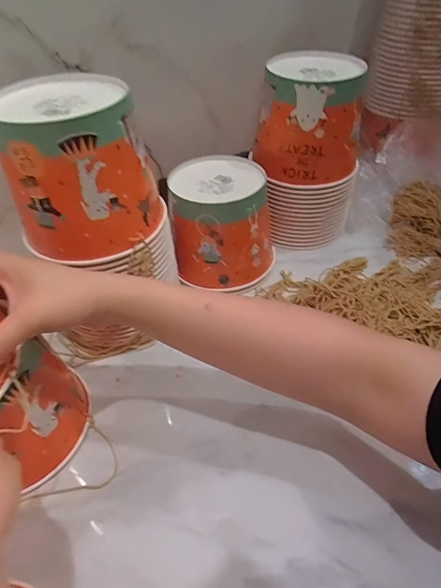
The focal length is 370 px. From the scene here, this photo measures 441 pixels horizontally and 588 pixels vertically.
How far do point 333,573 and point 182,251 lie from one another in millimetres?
389

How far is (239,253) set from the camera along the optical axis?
1.655 ft

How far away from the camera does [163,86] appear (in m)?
0.519

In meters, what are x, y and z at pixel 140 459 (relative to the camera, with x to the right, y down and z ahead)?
(-0.083, 0.170, 0.385)

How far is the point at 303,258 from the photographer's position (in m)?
0.596

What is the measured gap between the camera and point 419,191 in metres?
0.645

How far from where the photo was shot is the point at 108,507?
353 millimetres

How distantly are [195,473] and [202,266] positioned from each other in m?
0.259

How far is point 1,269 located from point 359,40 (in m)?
0.667

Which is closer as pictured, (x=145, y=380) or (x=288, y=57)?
(x=145, y=380)

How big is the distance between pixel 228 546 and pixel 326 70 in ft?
1.860

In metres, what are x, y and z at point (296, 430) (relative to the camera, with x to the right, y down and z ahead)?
(0.082, 0.146, 0.401)

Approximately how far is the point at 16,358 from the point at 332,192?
451 millimetres

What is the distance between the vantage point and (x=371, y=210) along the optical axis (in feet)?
2.030

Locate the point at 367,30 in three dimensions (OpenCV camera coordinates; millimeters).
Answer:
(240, -431, 613)

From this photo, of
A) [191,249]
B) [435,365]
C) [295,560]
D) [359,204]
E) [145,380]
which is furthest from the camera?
[359,204]

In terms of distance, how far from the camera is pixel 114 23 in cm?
45.6

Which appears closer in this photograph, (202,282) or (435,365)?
(435,365)

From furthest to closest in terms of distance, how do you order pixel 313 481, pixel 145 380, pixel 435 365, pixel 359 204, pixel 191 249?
pixel 359 204
pixel 191 249
pixel 145 380
pixel 313 481
pixel 435 365

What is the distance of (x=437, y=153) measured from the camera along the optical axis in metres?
0.613

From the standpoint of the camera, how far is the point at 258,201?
1.573 ft

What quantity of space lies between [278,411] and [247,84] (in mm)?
582

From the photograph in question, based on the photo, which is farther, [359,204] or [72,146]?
[359,204]
